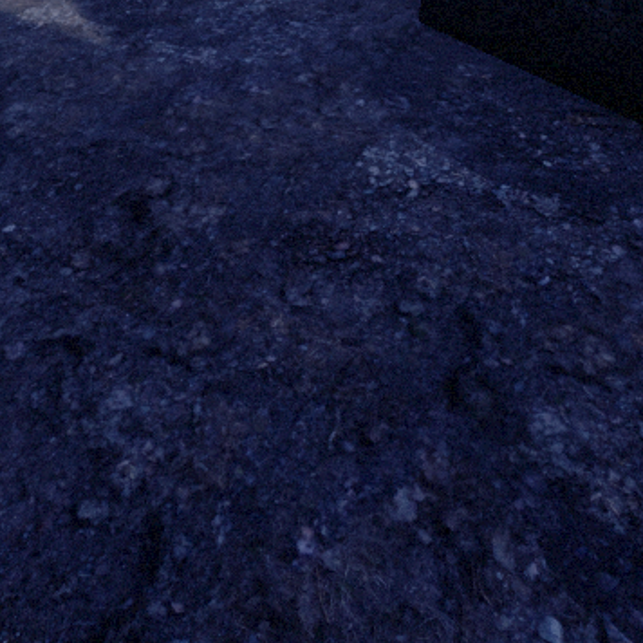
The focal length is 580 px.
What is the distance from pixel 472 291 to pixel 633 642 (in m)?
1.15

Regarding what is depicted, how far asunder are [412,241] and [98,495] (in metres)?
1.49

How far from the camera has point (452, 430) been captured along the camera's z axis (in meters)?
1.90

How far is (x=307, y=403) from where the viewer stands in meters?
1.99

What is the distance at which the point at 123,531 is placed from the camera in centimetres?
177

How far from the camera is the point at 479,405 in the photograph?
195 centimetres

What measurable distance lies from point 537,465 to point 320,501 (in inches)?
25.9

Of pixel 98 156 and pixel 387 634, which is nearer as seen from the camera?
pixel 387 634

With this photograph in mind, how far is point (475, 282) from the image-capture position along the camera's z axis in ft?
7.43

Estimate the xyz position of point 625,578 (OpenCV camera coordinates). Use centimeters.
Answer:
(79, 66, 162)

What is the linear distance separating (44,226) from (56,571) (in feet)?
5.09

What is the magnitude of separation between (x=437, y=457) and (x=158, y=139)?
7.22 ft

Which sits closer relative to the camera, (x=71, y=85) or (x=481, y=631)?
(x=481, y=631)

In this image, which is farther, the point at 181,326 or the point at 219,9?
the point at 219,9

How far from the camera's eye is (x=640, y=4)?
8.17 feet

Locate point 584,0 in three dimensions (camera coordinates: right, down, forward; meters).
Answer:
(1.31, -1.60, 2.69)

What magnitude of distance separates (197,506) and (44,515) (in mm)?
463

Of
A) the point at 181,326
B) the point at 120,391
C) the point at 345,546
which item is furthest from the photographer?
the point at 181,326

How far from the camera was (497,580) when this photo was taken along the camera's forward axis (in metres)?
1.64

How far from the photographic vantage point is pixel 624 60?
2.71 meters

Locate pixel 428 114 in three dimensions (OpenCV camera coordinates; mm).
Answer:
(581, -1128, 3005)

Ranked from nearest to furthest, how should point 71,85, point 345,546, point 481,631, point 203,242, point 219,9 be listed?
1. point 481,631
2. point 345,546
3. point 203,242
4. point 71,85
5. point 219,9

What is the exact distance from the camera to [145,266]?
2430mm
